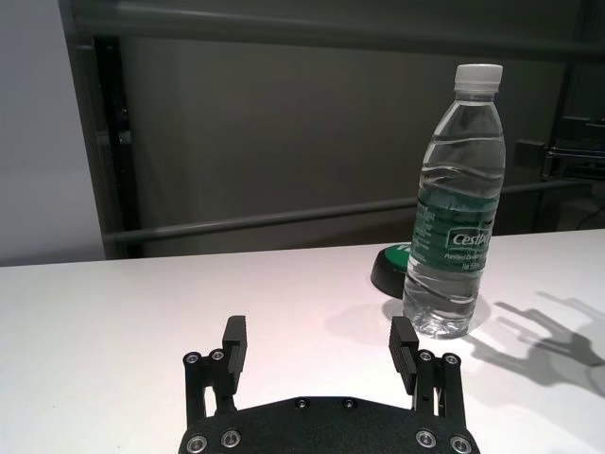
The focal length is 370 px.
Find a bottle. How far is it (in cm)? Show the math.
Pixel: (453, 218)
Opposite edges: (430, 335), (484, 65)
Span in pixels = √((484 - 430)² + (335 - 65)²) = 275 px
Actual span ≈ 21.5 cm
Distance = focal length · actual span / span in pixels = 370 · 21.5 / 275 = 28.9 cm
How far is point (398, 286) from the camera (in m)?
0.381
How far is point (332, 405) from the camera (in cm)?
10.6
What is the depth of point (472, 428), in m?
0.232
